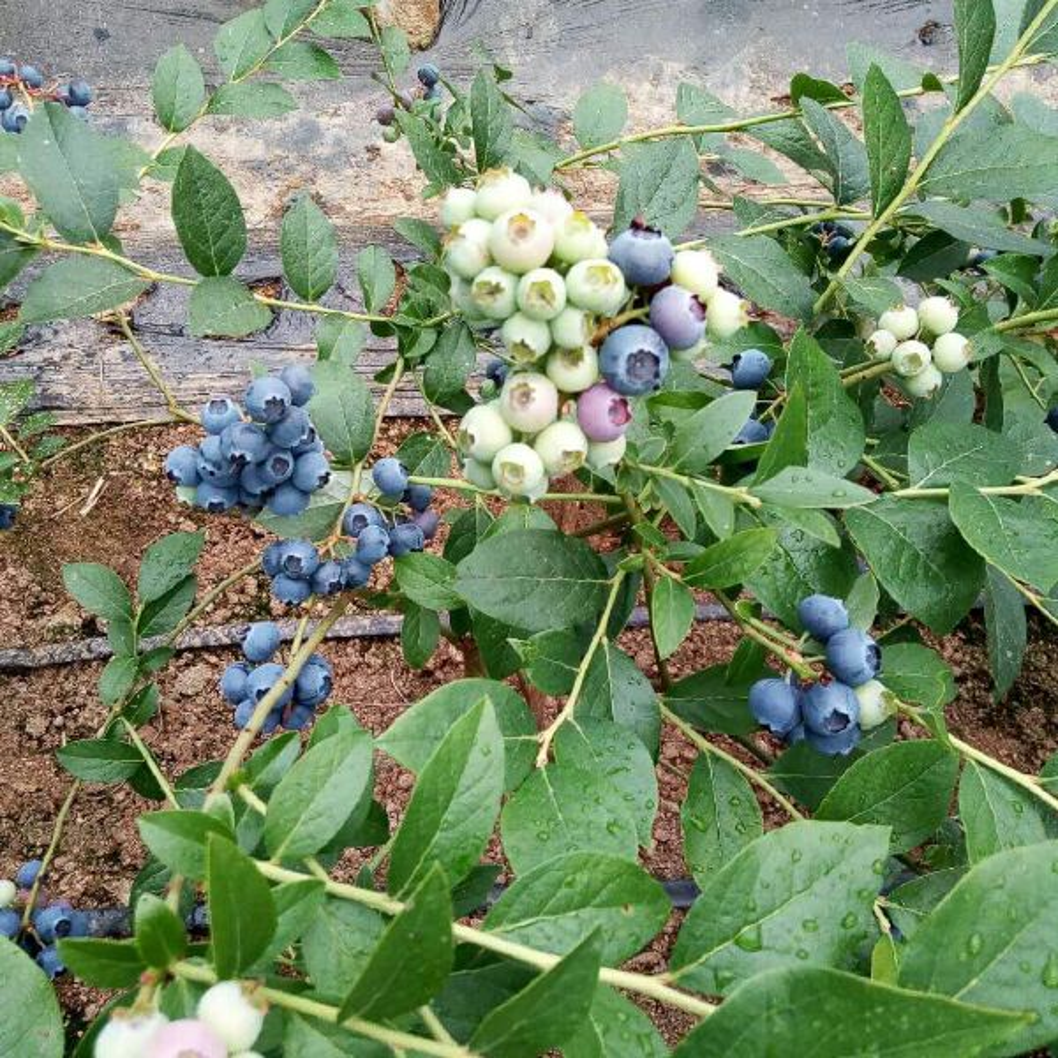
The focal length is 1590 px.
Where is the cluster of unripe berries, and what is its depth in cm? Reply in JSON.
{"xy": [565, 325], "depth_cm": 33.7}
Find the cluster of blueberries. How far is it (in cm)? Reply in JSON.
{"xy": [256, 450], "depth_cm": 40.2}
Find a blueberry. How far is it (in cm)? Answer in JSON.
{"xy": [633, 360], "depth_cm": 33.8}
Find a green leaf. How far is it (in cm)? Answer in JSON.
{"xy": [783, 907], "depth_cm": 32.5}
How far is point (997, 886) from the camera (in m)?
0.303
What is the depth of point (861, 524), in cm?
43.6
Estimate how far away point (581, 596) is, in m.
0.427
